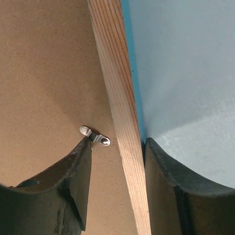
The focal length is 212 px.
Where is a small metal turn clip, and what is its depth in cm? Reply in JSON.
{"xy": [95, 136], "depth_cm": 14.8}
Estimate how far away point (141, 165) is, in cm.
15.6
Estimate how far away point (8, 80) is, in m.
0.15
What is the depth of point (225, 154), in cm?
14.8
